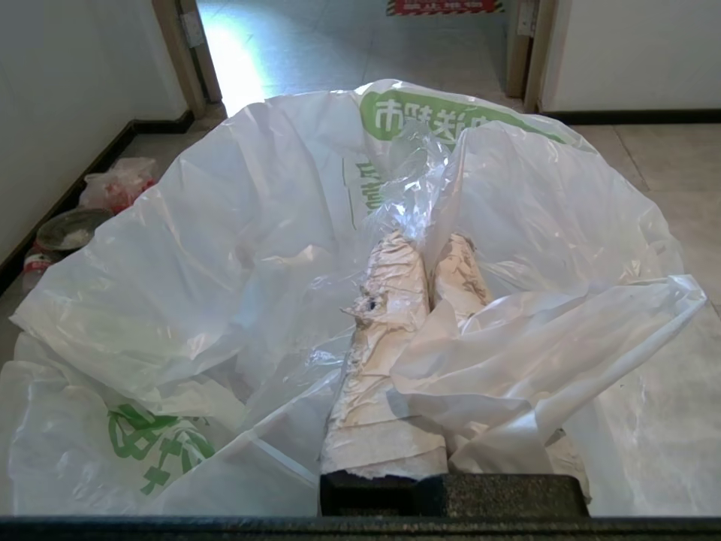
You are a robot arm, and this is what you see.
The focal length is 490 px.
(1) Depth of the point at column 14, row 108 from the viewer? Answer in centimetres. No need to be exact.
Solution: 122 cm
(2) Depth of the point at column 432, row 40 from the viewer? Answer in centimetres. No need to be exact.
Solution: 221 cm
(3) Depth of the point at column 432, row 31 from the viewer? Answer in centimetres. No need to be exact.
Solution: 232 cm
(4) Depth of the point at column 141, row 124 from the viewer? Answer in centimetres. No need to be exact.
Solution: 170 cm
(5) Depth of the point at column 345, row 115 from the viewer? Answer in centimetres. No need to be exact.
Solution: 20 cm
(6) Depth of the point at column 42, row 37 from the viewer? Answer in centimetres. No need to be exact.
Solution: 130 cm
